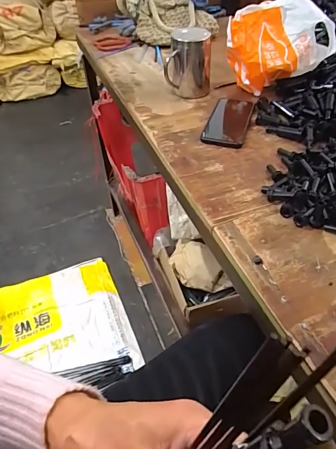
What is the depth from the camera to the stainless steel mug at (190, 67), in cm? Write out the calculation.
Edges: (188, 26), (187, 99)
Real size parallel to the image plane ≈ 14.7 cm
Size in pixels = sqrt((188 - 187)^2 + (99 - 26)^2) = 73 px
Focal length ≈ 360 px
Distance = focal length * real size / size in pixels = 360 * 14.7 / 73 = 72.5 cm
